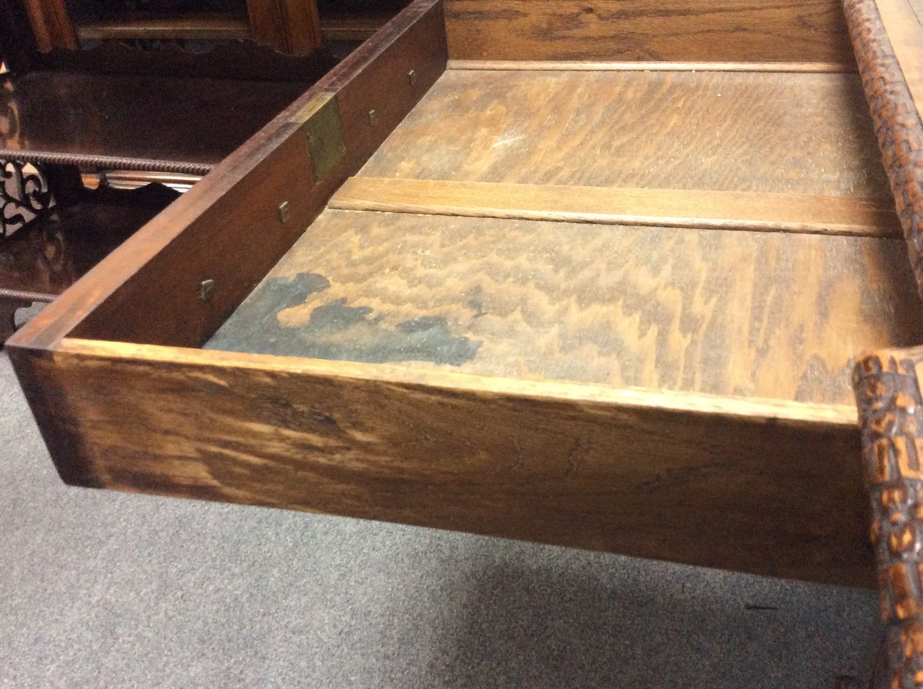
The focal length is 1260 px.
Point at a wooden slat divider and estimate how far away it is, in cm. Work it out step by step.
Location: (621, 204)
Opposite edges: (334, 195), (897, 223)
Size in pixels = √((897 - 334)² + (223 - 195)²) = 564 px
True size ≈ 46.3 cm
Depth = focal length × true size / size in pixels = 1260 × 46.3 / 564 = 103.4 cm
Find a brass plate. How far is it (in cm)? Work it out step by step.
Location: (324, 135)
Opposite edges: (324, 94), (325, 176)
Size in pixels = √((325 - 324)² + (176 - 94)²) = 82 px
True size ≈ 6.9 cm
Depth = focal length × true size / size in pixels = 1260 × 6.9 / 82 = 106.0 cm
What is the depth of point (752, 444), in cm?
69.7
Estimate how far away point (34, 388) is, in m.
0.776
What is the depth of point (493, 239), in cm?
100.6
